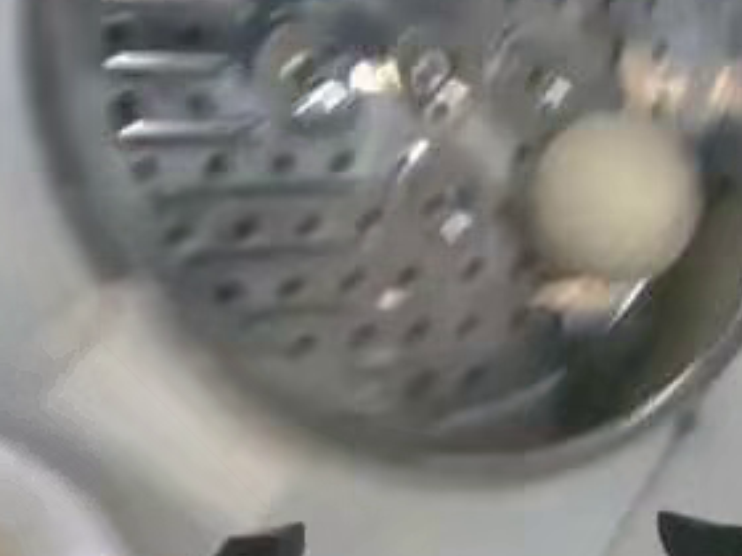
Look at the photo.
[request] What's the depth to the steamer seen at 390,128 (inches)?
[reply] 13
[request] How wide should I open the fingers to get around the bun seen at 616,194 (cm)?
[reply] 7
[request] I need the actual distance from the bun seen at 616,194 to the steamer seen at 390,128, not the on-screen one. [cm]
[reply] 10
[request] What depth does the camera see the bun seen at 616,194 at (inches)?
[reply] 14
